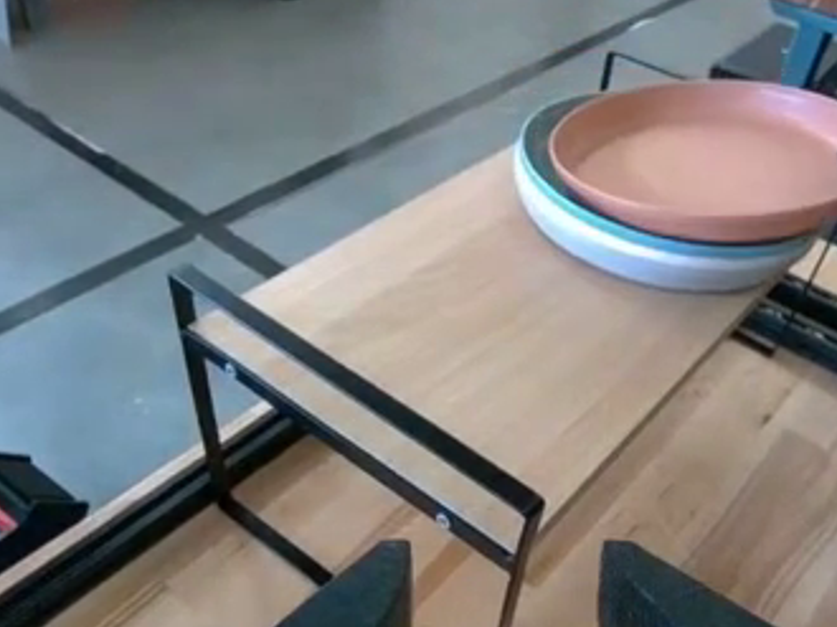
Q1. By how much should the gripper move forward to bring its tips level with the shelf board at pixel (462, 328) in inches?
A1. 12.4

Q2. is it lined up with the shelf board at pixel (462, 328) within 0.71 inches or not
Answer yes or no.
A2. no

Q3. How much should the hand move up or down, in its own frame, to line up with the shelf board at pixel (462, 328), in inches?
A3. down: 1.4

